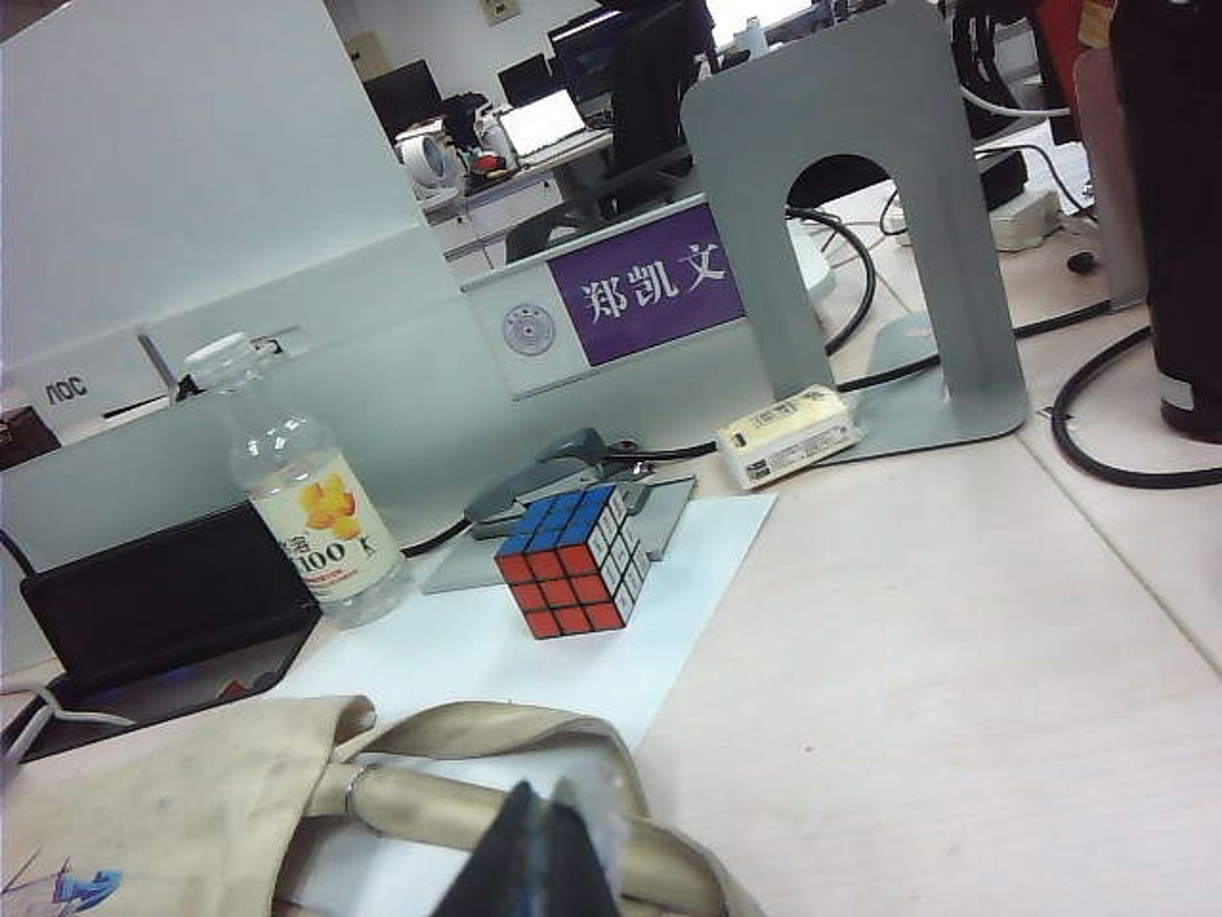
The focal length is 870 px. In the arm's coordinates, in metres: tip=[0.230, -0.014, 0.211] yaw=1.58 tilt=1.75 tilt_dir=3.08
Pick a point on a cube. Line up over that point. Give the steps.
Cube: at (569, 558)
Spot straight below the gripper: below the image
Gap right in the image: about -0.076 m
Gap up in the image: about 0.327 m
Image right, in the arm's axes = (cos(yaw), sin(yaw)) = (cos(1.58), sin(1.58)) = (-0.009, 1.000)
Image up, in the arm's axes = (-sin(yaw), cos(yaw)) = (-1.000, -0.009)
Move = gap right * image right + gap up * image up = -0.076 * (-0.009, 1.000) + 0.327 * (-1.000, -0.009) = (-0.326, -0.079) m
New position = tip + move = (0.230, -0.014) + (-0.326, -0.079) = (-0.096, -0.093) m
Distance to move = sqrt((-0.326)^2 + (-0.079)^2) = 0.335 m
Lined up to begin with (within 0.02 m)? 0.335 >= 0.02, so no
